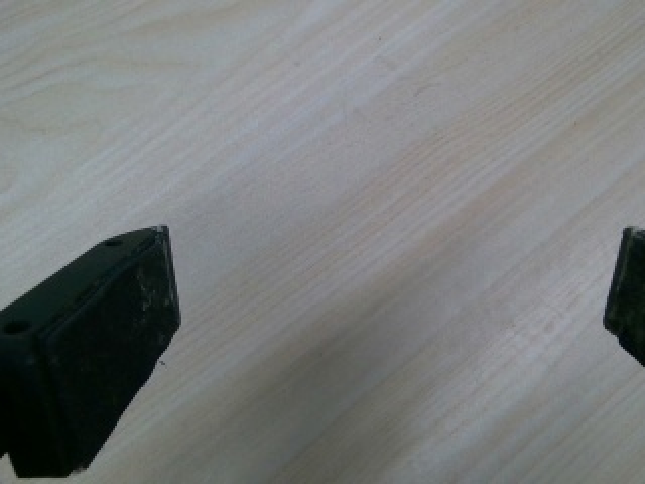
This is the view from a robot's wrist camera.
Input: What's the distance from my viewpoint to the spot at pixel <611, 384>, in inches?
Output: Around 5.6 in.
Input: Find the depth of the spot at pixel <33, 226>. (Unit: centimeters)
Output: The camera is 14.9 cm from the spot at pixel <33, 226>.
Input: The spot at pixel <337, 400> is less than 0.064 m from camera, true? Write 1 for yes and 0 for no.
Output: 0
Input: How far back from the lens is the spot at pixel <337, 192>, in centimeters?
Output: The camera is 15.5 cm from the spot at pixel <337, 192>.
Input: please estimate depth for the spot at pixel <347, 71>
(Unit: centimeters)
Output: Its depth is about 16.6 cm.
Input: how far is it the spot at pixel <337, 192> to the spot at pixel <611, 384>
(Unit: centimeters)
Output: Roughly 11.7 cm in a straight line.
